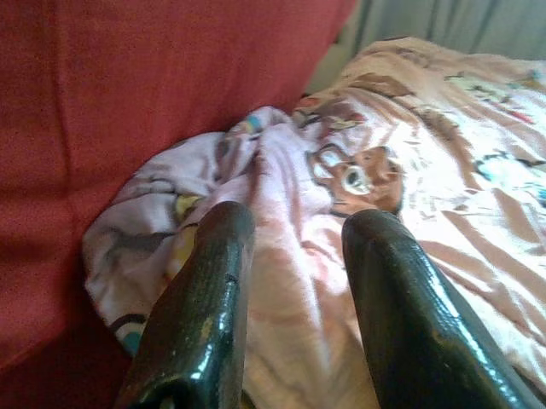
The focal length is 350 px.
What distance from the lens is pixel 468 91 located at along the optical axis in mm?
969

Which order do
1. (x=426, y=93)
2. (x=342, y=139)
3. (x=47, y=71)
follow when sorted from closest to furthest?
(x=47, y=71) → (x=342, y=139) → (x=426, y=93)

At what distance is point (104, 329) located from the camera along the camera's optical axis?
39.0cm

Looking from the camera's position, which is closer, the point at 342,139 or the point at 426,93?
the point at 342,139

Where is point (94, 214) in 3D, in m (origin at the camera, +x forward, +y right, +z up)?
(0.365, -0.190, -0.009)

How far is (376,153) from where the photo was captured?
0.613 metres

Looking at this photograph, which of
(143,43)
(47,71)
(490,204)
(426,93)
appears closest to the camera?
(47,71)

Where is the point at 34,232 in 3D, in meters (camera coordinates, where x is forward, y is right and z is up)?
(0.282, -0.196, -0.021)

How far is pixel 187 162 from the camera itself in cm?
43.5

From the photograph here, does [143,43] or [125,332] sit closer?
[143,43]

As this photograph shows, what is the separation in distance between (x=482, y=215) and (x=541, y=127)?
1.810 ft

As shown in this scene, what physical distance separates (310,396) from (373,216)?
11.22 inches

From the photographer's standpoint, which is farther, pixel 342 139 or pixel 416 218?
pixel 342 139

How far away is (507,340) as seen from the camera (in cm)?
33.5

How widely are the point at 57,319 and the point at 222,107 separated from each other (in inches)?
13.14

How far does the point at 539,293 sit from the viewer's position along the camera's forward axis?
0.390 metres

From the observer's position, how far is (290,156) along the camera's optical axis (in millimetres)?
497

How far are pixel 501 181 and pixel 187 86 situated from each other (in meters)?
0.558

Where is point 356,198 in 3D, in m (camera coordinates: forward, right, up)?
(0.527, 0.128, 0.011)

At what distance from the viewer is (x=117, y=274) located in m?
0.371

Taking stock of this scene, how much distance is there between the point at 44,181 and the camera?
26.1cm

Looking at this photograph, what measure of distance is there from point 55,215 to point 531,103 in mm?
1164

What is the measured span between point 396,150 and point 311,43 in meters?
0.251
